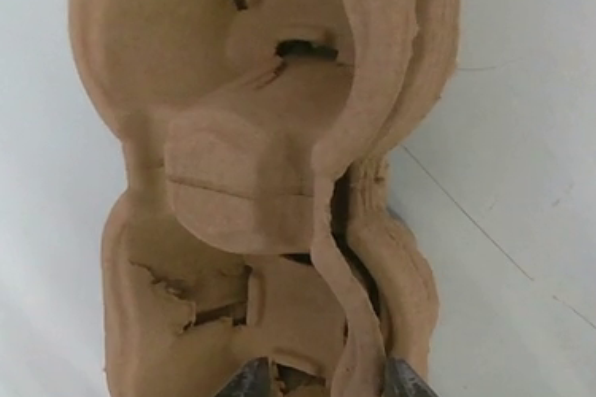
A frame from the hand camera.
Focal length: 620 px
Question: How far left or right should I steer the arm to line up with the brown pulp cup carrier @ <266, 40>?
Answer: 0.015 meters to the left

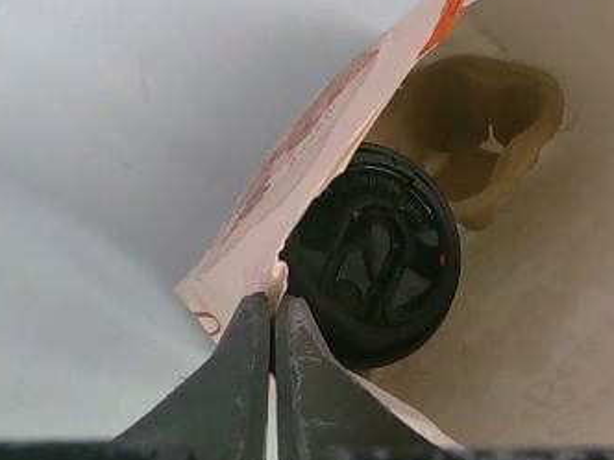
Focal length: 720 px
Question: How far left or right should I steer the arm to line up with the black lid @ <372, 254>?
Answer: 0.035 meters to the right

